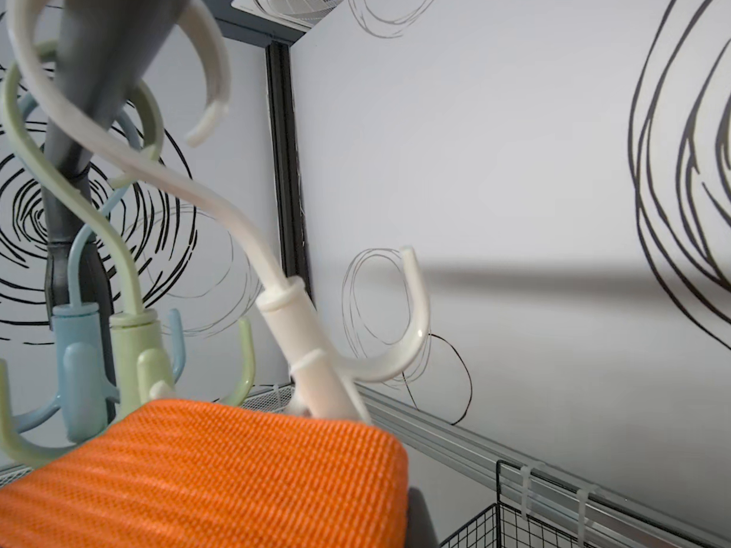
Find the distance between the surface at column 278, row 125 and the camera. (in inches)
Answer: 26.8
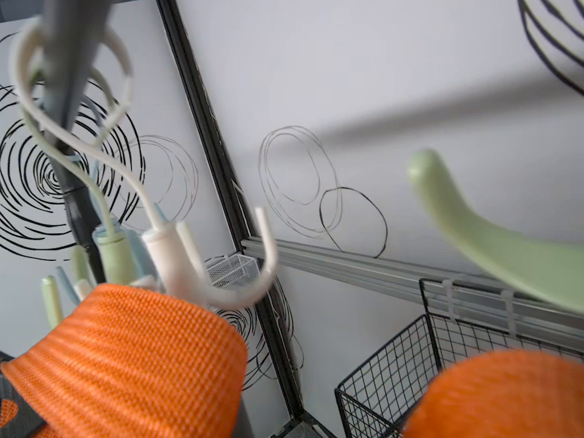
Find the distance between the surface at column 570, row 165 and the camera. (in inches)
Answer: 12.6
